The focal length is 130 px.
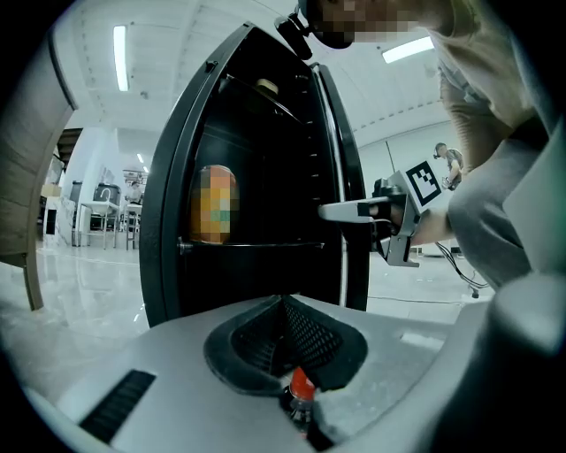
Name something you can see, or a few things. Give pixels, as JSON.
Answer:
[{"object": "open fridge", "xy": [173, 195]}]

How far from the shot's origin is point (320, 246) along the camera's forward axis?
32.2 cm

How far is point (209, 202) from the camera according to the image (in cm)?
16.2

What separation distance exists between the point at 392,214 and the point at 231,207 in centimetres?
23.2

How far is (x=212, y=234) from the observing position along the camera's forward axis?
0.550ft

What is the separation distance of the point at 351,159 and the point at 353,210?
0.22 m

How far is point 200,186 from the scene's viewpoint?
6.35 inches

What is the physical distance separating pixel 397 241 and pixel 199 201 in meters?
0.29

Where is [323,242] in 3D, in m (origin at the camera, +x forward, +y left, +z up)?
(0.324, -0.096, -0.040)

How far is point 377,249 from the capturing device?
0.643ft

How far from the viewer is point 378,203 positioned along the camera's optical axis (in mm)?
162

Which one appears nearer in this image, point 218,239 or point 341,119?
point 218,239

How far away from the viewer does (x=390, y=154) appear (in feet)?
8.09

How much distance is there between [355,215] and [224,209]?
0.18 m

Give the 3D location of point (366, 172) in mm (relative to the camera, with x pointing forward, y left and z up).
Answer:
(2974, -2095, 1409)

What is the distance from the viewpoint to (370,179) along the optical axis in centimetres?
292.4
